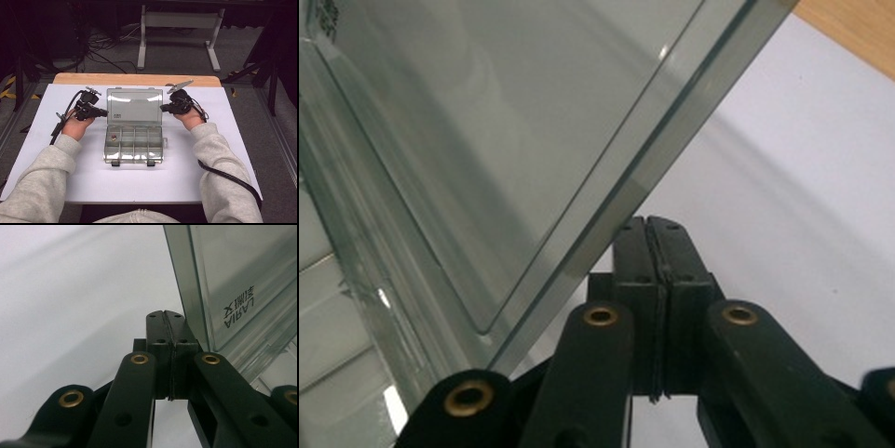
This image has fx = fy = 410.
The spot at (488, 400) from the spot at (704, 133), distance in cm?
=> Roughly 16.7 cm
The spot at (357, 415) from the spot at (857, 241), distance in cm?
=> Roughly 20.4 cm
The spot at (750, 249) from the spot at (361, 226), distance in cm?
=> Roughly 14.5 cm
Work out how far the spot at (704, 133) is from the camera's viewpoint. (Unit: cm)
=> Roughly 19.4 cm
